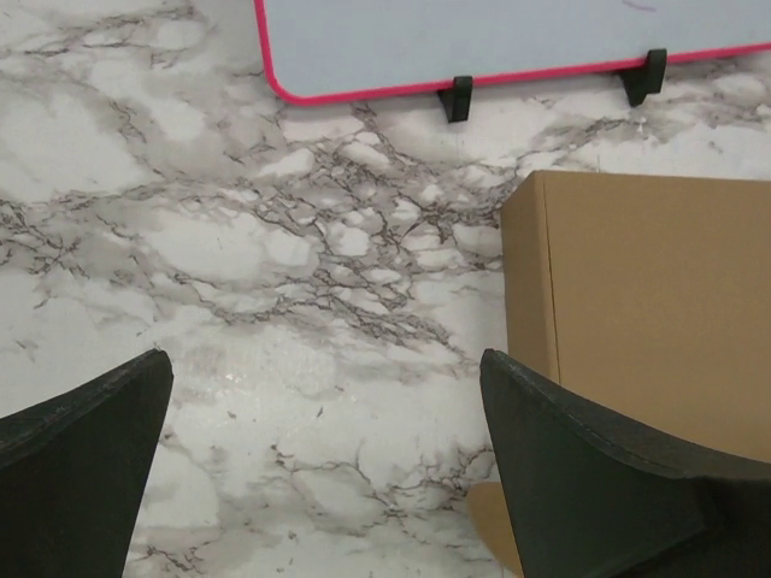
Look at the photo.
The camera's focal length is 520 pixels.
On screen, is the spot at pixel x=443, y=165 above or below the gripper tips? above
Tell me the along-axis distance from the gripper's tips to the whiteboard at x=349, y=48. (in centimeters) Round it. 26cm
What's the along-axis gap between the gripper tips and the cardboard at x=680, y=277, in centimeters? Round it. 12cm
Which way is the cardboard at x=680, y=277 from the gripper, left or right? right
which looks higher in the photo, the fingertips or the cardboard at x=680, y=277 the cardboard at x=680, y=277
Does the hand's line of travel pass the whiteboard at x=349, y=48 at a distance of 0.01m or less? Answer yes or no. no
